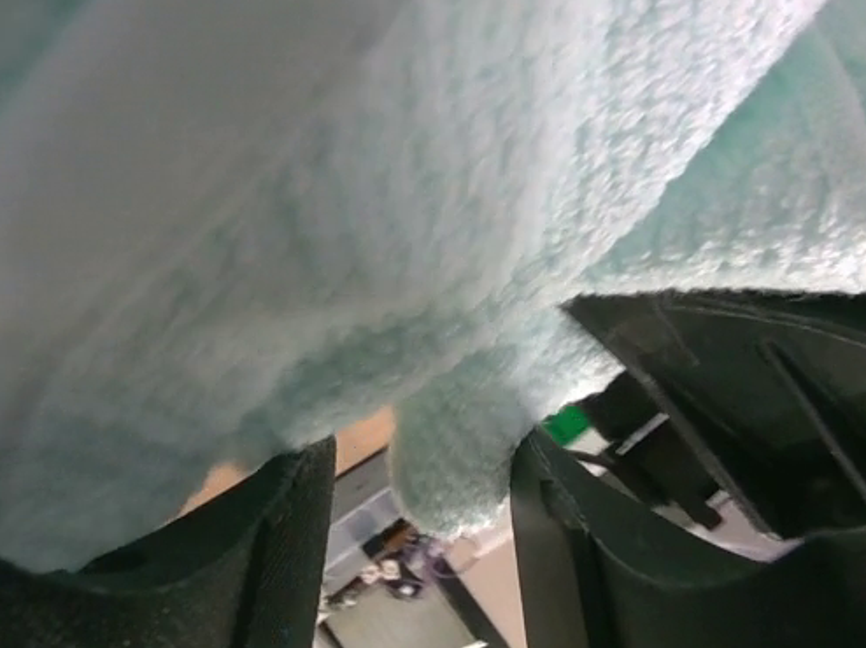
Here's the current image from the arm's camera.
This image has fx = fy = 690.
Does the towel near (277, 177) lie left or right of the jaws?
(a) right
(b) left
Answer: b
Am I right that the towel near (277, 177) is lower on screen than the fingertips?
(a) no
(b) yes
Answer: a
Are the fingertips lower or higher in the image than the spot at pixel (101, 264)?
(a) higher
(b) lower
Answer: b
